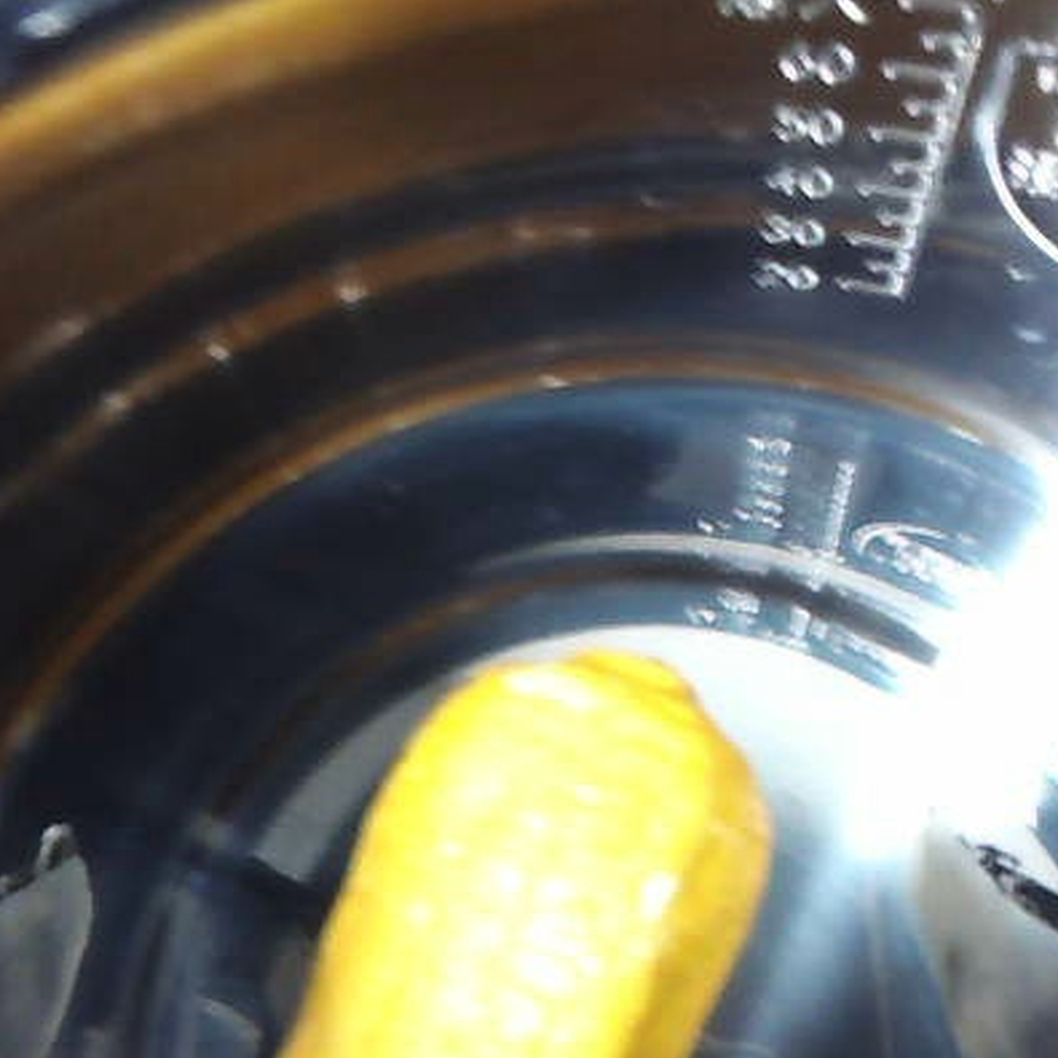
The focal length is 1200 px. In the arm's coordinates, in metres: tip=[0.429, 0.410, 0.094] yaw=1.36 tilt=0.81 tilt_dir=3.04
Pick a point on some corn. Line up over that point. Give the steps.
Corn: pixel (515, 981)
Going straight down, the gripper lands at: (512, 863)
Gap right in the image: about 0.002 m
Gap up in the image: about -0.015 m
Image right, in the arm's axes = (cos(yaw), sin(yaw)) = (cos(1.36), sin(1.36)) = (0.209, 0.978)
Image up, in the arm's axes = (-sin(yaw), cos(yaw)) = (-0.978, 0.209)
Move = gap right * image right + gap up * image up = 0.002 * (0.209, 0.978) + (-0.015) * (-0.978, 0.209) = (0.015, -0.001) m
New position = tip + move = (0.429, 0.410) + (0.015, -0.001) = (0.444, 0.409) m
Length of the move = sqrt(0.015^2 + (-0.001)^2) = 0.015 m
Lined up already (within 0.02 m)? 0.015 < 0.02, so yes
